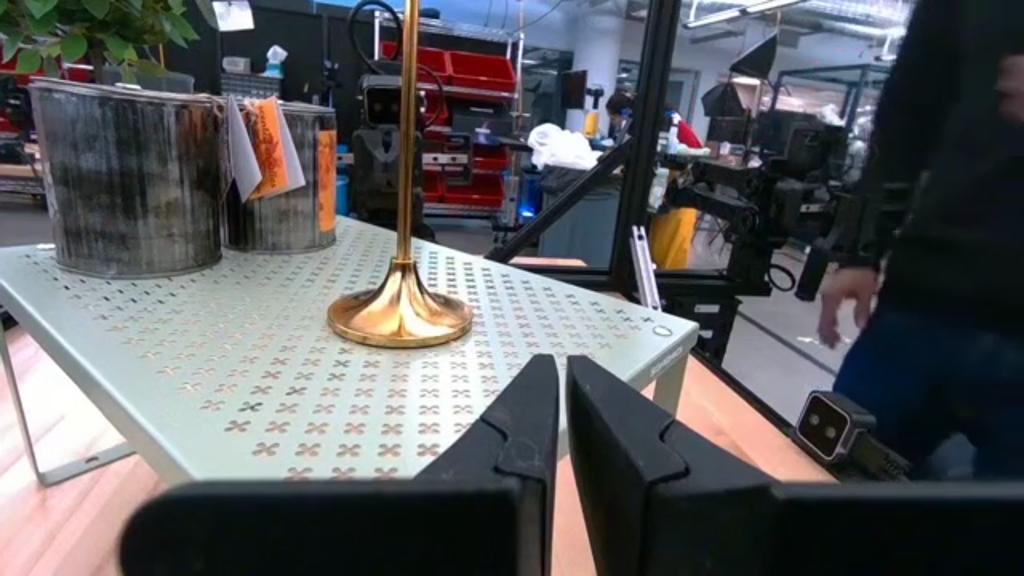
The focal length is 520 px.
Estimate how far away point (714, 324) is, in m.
0.92
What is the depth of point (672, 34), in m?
0.72
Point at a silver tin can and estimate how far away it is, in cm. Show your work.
Location: (130, 141)
Opposite edges: (126, 88), (126, 277)
Size in the image = 277 - 88 = 189 px
Real size ≈ 9.2 cm
Depth = focal length × real size / size in the image = 520 × 9.2 / 189 = 25.3 cm
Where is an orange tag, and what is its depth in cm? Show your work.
Location: (328, 136)
Opposite edges: (326, 132), (326, 231)
Size in the image = 231 - 132 = 99 px
Real size ≈ 6.5 cm
Depth = focal length × real size / size in the image = 520 × 6.5 / 99 = 34.1 cm
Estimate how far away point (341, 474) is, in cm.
13.9
